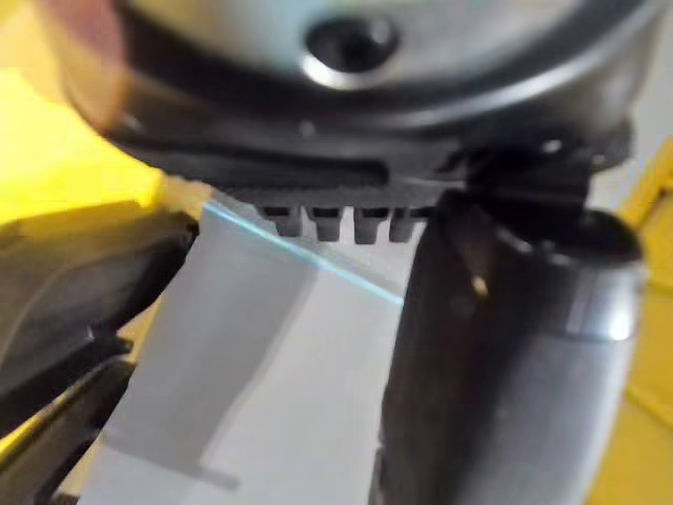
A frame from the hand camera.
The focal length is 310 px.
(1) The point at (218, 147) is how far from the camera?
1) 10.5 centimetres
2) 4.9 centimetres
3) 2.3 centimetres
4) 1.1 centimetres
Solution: 2
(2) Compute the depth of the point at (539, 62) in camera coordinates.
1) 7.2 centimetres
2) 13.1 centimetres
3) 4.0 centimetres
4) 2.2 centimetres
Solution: 3
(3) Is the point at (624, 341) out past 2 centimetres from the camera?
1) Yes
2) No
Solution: 1
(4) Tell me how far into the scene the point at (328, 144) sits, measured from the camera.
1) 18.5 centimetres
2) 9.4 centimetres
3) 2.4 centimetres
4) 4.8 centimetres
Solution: 4
